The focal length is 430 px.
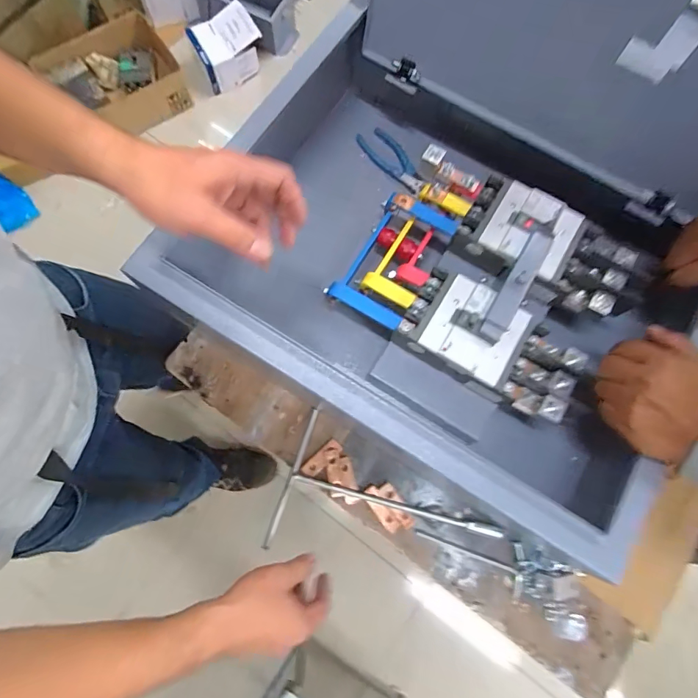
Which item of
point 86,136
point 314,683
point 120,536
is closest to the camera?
point 86,136

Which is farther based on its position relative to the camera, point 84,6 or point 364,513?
point 84,6

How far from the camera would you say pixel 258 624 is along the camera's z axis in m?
0.363

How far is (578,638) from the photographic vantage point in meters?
0.527

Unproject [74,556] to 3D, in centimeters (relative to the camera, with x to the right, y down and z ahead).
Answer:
(-65.7, 49.7, 102.8)

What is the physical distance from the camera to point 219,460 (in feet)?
3.502

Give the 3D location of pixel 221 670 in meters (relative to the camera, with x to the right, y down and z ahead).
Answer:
(-0.314, 0.793, 1.059)

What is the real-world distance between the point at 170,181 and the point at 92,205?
1.315 metres

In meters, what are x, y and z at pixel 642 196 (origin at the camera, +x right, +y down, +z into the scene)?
(0.385, -0.200, 0.563)

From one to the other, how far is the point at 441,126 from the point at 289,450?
1.753 feet

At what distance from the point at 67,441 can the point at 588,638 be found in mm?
642

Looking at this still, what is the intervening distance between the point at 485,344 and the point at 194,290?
33.5cm

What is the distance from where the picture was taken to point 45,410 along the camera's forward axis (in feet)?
1.166

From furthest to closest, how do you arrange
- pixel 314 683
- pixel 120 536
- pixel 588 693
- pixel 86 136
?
pixel 120 536
pixel 314 683
pixel 588 693
pixel 86 136

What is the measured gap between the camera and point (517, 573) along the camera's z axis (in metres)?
0.543

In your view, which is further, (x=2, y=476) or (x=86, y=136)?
(x=2, y=476)

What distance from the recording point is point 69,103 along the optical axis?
0.963 ft

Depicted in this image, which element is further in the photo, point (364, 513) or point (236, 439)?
point (236, 439)

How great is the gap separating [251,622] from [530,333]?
1.381 feet

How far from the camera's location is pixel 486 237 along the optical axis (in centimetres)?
54.4

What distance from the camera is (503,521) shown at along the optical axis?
534mm

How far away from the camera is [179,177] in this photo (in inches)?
11.81

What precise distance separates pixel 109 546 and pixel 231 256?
85.4 cm
